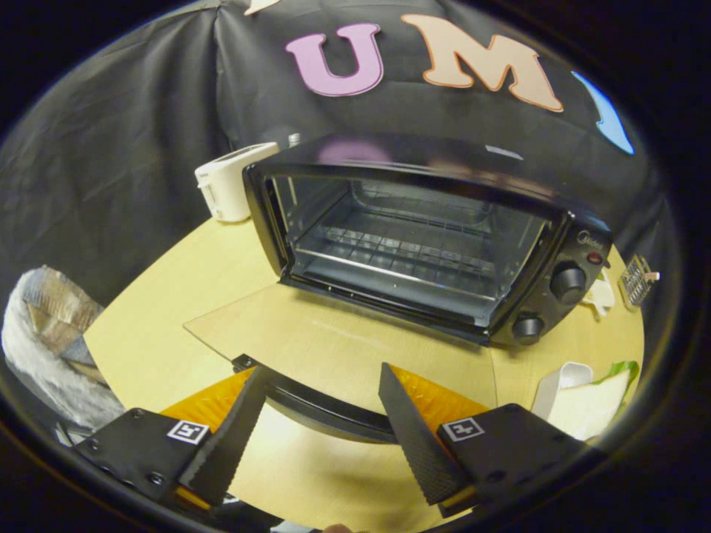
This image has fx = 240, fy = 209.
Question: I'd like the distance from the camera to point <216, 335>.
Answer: 26.7 centimeters.

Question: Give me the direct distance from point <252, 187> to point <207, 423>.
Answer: 22.2 centimeters.

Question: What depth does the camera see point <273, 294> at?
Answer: 31.7 centimeters.

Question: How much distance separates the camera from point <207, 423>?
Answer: 6.3 centimeters.

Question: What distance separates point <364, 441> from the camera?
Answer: 16.4 centimeters.

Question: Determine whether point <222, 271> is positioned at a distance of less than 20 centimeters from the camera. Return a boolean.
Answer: False

